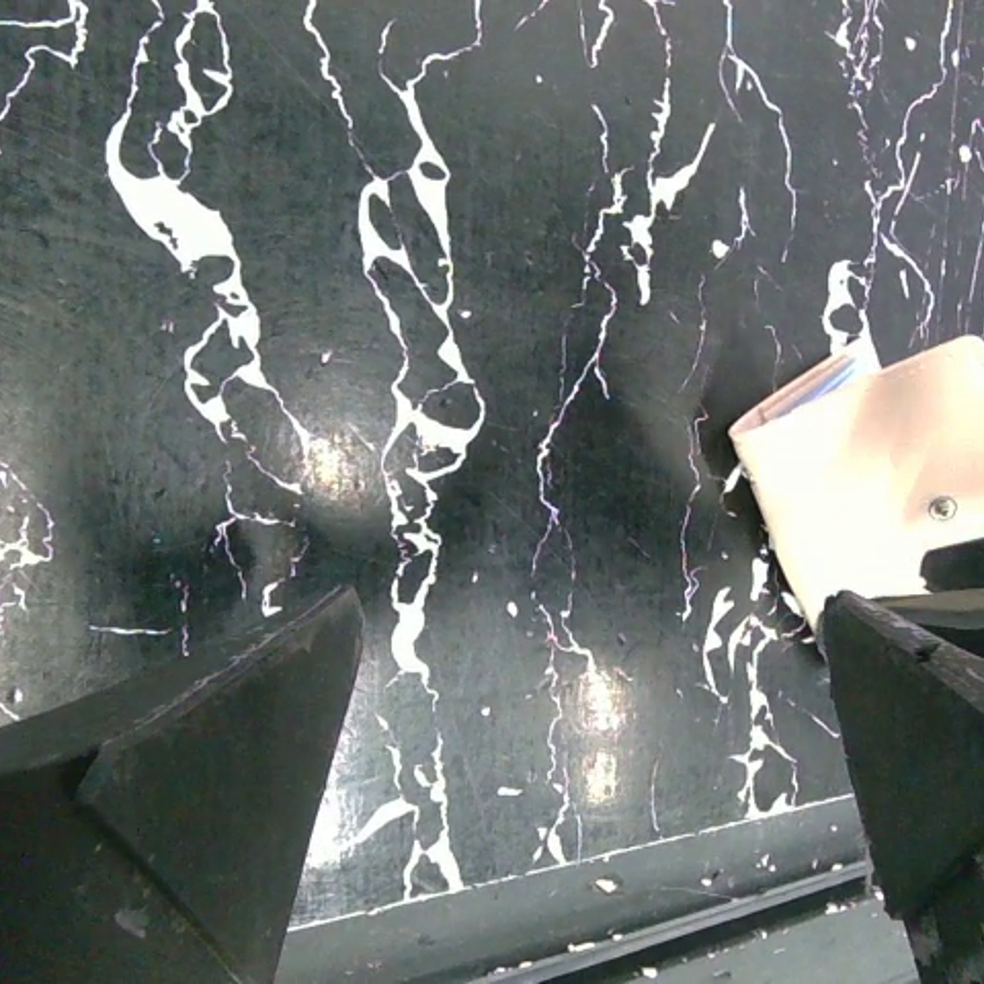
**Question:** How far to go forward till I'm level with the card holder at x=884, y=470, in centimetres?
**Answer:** ~8.8 cm

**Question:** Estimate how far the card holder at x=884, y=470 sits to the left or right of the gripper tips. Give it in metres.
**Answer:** 0.092 m to the right

